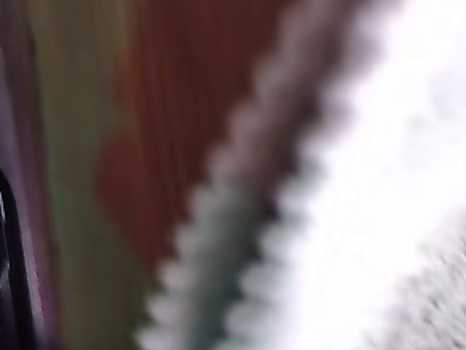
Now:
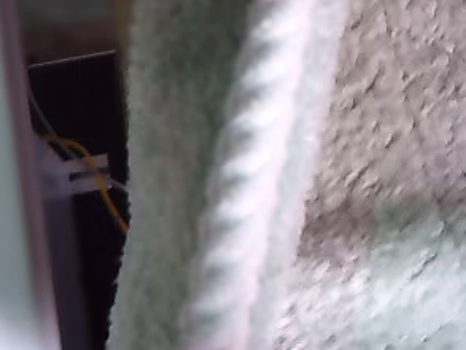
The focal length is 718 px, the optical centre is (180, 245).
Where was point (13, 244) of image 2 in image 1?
out of view
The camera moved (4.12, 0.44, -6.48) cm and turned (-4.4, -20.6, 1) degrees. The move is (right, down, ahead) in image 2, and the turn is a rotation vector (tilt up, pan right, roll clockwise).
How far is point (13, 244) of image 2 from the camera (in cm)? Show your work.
In image 1: out of view, so can't triangulate
Depth by eye ≈ 21.0 cm
